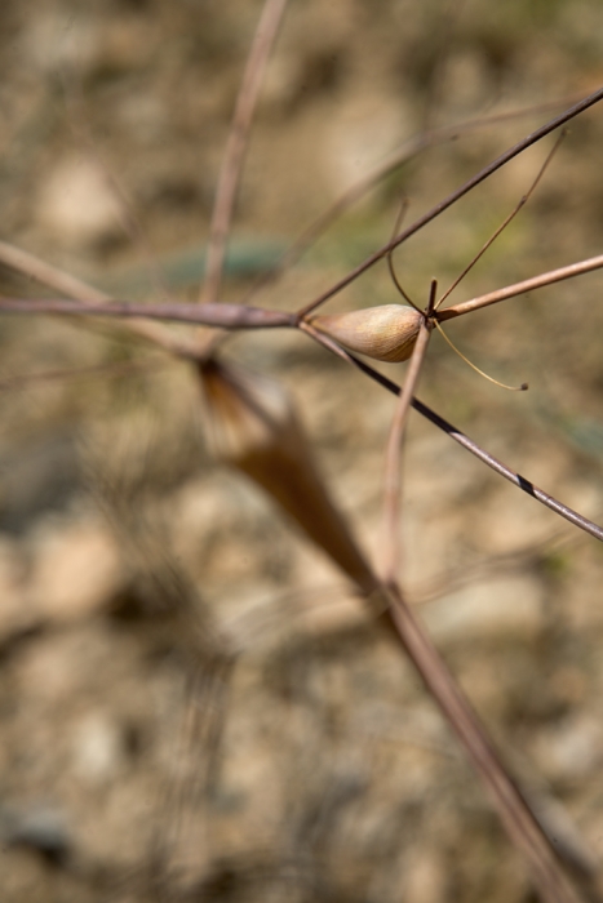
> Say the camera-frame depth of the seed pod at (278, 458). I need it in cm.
Estimated at 14.5 centimeters.
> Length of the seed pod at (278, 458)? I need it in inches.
It measures roughly 1.3 inches.
